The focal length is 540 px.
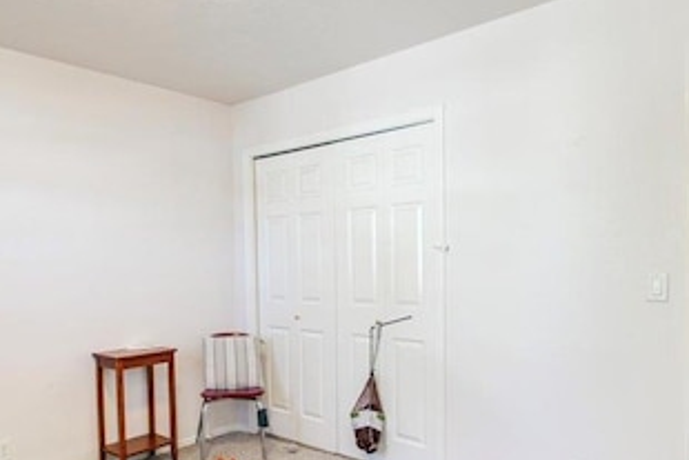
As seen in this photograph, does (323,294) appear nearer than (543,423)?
No

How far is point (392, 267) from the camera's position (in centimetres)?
319

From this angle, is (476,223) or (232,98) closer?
(476,223)

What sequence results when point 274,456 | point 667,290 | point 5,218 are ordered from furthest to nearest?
point 274,456
point 5,218
point 667,290

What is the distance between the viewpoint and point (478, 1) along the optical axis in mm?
2627

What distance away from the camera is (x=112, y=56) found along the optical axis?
3.04 metres

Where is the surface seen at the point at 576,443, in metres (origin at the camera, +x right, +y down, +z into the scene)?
(1.03, 0.98, 2.45)

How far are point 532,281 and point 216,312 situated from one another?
2.20 meters

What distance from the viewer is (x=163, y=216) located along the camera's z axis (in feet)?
11.7

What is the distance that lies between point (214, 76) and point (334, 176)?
3.18ft

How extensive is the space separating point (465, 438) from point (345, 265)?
4.04 feet

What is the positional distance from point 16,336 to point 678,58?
3353 mm

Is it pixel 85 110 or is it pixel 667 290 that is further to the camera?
pixel 85 110

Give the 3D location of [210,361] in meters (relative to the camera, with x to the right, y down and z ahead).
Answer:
(-0.90, 0.88, 3.46)

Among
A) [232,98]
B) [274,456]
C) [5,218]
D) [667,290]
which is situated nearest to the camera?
[667,290]

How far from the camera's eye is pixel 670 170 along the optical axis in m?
2.32

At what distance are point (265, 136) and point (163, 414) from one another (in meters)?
2.02

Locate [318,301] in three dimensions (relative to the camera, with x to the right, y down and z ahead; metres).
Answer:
(-0.19, 0.49, 3.53)

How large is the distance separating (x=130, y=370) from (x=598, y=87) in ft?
9.64

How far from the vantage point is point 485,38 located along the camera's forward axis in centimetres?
287

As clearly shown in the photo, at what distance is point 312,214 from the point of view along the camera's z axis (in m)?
3.60

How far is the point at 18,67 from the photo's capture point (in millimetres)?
2912

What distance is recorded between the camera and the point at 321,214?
3.55 metres
